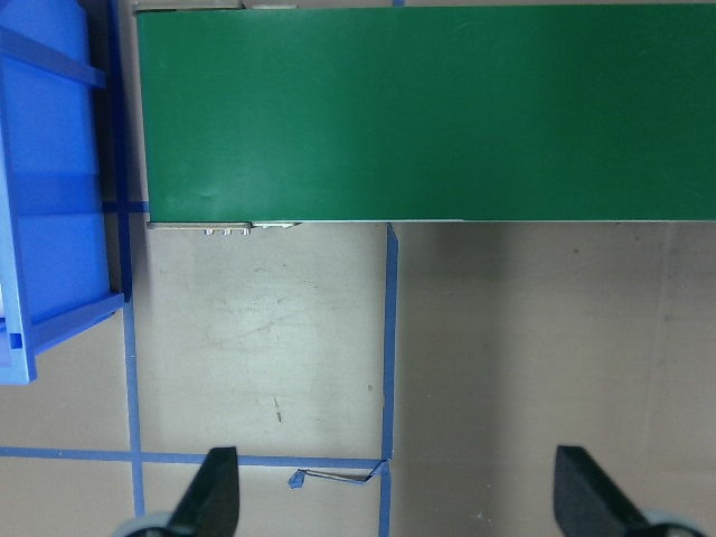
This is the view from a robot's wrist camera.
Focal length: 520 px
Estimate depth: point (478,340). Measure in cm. 47.0 cm
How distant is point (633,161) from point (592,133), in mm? 37 mm
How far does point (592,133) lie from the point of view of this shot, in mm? 375 mm
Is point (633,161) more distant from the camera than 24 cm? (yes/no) yes
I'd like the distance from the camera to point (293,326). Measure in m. 0.473 m
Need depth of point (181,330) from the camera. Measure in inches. 18.8 in
